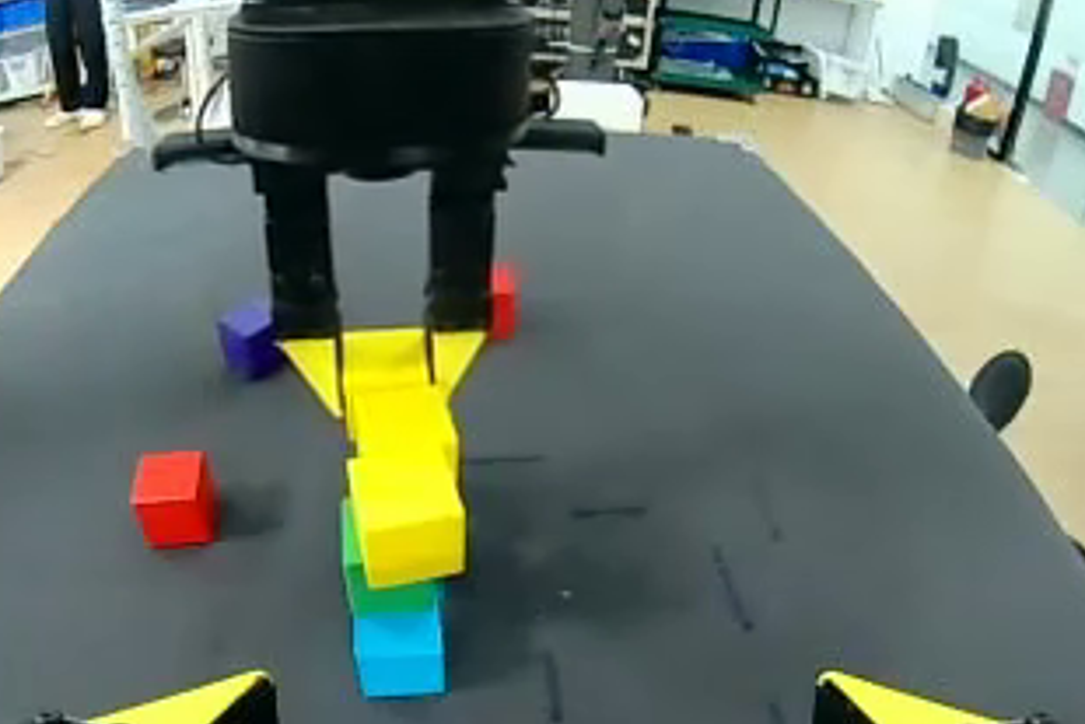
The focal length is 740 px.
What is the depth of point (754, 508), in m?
0.345
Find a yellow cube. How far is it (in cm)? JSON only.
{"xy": [404, 501], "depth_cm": 21.1}
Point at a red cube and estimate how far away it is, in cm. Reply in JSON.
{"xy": [173, 494], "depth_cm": 27.5}
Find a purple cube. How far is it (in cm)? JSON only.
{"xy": [250, 337], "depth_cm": 36.5}
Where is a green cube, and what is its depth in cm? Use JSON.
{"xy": [404, 606], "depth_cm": 24.3}
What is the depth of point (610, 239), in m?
0.547
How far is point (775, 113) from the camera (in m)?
3.577
